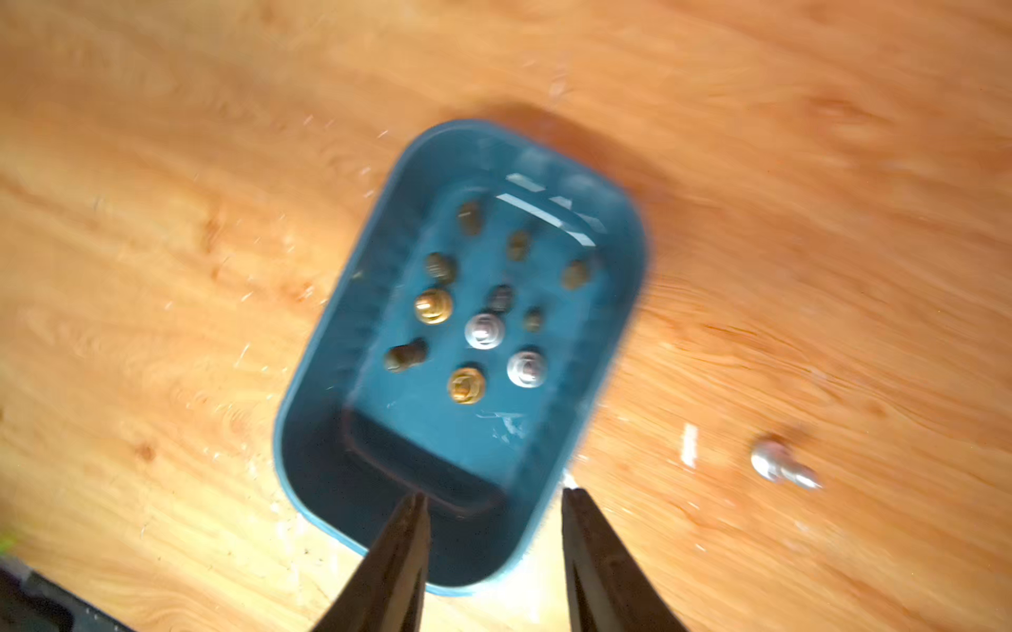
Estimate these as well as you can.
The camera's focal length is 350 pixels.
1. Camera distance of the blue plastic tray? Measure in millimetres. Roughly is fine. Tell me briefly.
268mm.
